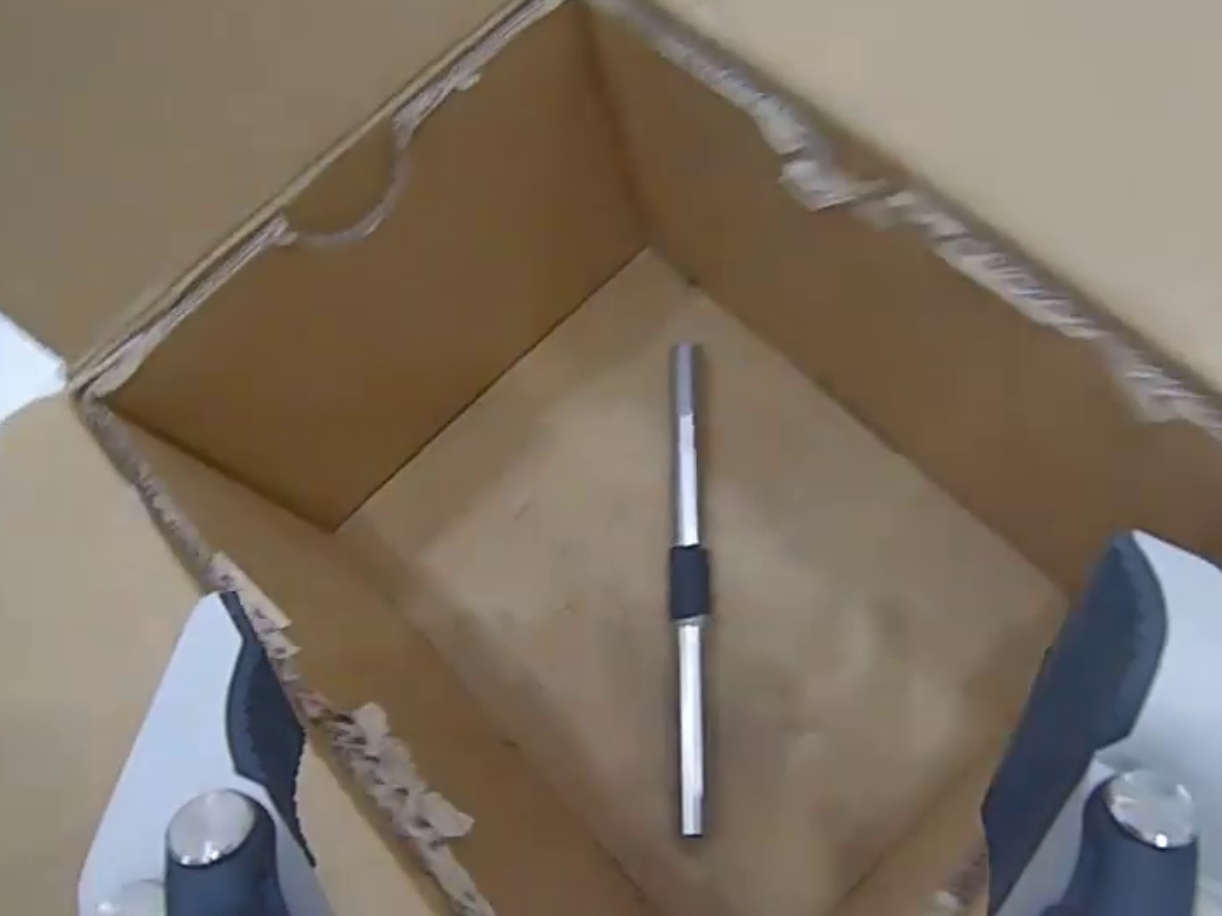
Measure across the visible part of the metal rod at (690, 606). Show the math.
Real span ≈ 22.0 cm
Endpoints: (690, 344), (690, 837)
Span in pixels = 837 − 344 = 493 px
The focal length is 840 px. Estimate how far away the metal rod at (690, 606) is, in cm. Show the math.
Depth = focal length × real span ÷ span in pixels = 840 × 22.0 ÷ 493 = 37.5 cm
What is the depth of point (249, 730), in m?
0.093
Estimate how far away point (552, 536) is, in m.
0.395
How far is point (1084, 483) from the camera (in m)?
0.286
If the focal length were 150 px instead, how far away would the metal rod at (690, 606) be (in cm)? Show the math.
Depth = focal length × real span ÷ span in pixels = 150 × 22.0 ÷ 493 = 6.7 cm
